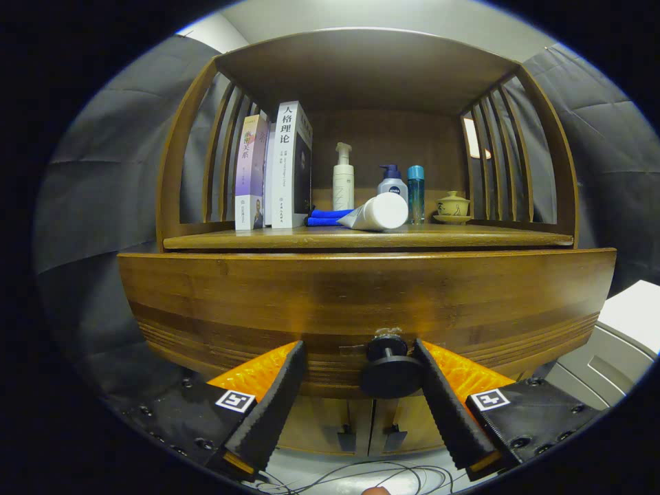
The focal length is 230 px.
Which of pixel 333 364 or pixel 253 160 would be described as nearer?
pixel 333 364

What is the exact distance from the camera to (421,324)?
13.2 centimetres

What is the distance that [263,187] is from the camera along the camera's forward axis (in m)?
0.368

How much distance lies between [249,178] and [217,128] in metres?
0.133

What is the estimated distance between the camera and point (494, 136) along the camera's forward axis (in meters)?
0.328

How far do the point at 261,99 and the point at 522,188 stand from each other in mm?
613

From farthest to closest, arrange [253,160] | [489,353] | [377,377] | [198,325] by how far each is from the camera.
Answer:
[253,160] → [198,325] → [489,353] → [377,377]

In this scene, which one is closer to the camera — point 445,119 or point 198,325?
point 198,325

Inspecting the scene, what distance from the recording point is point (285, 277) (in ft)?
0.455

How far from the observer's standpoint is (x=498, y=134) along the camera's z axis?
1.050 feet

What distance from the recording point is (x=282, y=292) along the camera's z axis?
14.0 centimetres

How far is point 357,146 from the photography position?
518 mm

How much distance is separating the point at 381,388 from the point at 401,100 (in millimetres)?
638

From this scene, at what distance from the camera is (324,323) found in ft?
0.459

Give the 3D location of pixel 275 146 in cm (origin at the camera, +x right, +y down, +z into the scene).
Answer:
(-9.5, -18.8, 32.8)

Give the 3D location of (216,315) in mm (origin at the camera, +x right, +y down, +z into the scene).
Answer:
(-91, 58, 153)

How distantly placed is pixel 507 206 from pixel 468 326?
364mm
